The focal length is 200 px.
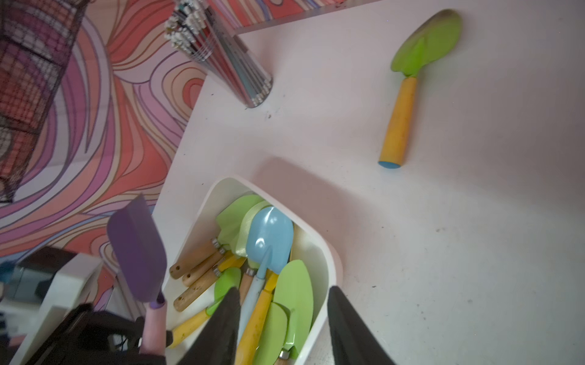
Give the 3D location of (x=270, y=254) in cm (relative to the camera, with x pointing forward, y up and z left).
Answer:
(30.4, -10.0, 1.8)

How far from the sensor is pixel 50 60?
1.360 ft

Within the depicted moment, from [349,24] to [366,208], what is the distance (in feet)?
0.999

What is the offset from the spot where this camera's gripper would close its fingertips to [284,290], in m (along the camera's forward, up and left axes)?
(0.186, -0.088, -0.003)

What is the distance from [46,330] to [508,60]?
50.5cm

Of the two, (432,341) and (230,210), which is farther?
(230,210)

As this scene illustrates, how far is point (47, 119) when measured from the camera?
436 mm

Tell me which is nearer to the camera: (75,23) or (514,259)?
(514,259)

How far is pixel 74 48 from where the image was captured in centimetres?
43.9

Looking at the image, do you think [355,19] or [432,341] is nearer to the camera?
[432,341]

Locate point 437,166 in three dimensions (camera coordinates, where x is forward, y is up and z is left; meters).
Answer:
(0.233, 0.017, -0.177)

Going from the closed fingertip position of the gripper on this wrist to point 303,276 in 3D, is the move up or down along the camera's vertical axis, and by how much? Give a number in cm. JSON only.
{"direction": "down", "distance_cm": 6.3}

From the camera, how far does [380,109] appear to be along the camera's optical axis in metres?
0.287

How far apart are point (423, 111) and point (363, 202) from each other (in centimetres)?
12.9

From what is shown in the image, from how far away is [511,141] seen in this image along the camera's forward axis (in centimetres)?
20.3

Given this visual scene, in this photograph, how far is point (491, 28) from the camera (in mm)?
235

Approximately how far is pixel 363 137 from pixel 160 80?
567 millimetres

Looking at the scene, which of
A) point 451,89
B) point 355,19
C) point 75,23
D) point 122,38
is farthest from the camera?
point 122,38

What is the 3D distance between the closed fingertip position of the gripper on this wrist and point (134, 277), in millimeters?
147

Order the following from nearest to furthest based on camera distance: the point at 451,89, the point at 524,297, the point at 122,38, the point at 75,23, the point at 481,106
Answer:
the point at 524,297, the point at 481,106, the point at 451,89, the point at 75,23, the point at 122,38

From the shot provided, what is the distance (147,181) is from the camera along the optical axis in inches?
24.08

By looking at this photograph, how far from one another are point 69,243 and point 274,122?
1.971 ft

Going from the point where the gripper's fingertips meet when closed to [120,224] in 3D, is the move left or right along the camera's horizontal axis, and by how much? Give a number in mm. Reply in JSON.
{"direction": "left", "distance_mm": 122}

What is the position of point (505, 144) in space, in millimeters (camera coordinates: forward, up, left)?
(205, 35, -225)

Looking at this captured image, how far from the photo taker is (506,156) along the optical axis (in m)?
0.203

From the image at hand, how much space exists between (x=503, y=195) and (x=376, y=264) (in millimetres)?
137

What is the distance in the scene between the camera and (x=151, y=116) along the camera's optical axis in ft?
1.883
